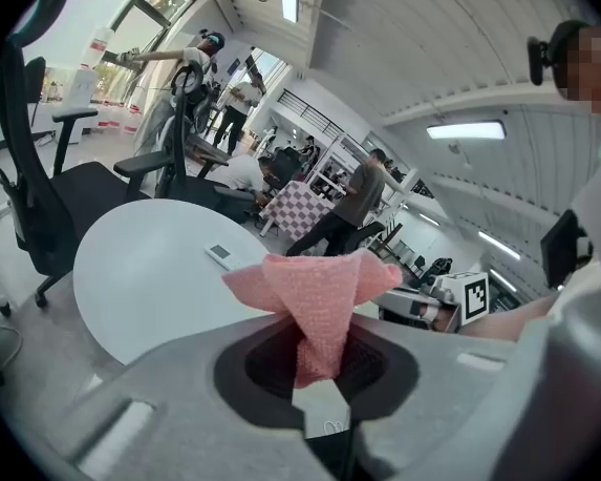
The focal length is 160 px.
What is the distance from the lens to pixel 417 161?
9.949 ft

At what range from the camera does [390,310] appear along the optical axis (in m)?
0.18

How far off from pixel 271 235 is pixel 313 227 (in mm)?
650

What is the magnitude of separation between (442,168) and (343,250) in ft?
10.54

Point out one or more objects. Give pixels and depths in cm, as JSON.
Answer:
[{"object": "checked table cover", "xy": [298, 209], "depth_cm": 171.5}]

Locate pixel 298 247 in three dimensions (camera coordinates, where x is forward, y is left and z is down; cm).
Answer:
(172.3, 2.4, 7.5)

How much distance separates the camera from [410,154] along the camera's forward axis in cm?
299.7

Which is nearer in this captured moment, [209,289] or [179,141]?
[209,289]

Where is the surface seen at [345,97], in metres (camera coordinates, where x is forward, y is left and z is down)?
(2.466, -0.878, -2.935)

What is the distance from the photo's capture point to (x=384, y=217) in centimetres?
351.6

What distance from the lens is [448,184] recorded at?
2.64 metres

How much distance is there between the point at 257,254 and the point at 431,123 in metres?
3.23

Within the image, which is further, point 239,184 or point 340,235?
point 340,235

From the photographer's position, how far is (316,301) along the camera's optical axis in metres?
0.07

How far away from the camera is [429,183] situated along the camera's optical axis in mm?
3254

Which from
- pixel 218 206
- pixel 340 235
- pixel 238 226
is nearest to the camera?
pixel 238 226

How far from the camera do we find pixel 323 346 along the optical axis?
74 mm

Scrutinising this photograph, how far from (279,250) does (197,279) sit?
1606 millimetres
